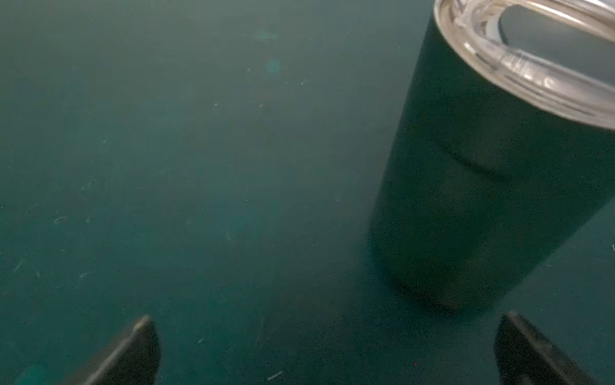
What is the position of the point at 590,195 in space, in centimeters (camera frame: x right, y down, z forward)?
(9.6, 0.1, 11.6)

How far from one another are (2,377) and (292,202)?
0.143m

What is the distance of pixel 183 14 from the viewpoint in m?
0.326

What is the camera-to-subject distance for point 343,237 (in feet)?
0.674

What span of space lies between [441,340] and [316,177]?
107 millimetres

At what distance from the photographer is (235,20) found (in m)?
0.327

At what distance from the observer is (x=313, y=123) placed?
25.4 centimetres

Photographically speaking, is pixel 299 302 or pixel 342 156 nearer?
pixel 299 302

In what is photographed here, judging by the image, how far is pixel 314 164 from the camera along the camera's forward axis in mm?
232

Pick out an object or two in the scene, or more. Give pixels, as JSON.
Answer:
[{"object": "lid", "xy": [588, 52]}]

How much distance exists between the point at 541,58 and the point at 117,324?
0.200m

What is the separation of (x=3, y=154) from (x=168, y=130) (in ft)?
0.308

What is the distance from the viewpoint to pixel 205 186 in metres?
0.217

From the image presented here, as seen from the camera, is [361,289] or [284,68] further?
[284,68]

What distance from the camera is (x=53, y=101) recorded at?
245 millimetres

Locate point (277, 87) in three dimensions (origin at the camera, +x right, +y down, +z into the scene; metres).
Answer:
(-0.024, -0.080, 0.274)

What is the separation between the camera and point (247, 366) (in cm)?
16.7

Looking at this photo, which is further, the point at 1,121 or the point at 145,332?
the point at 1,121
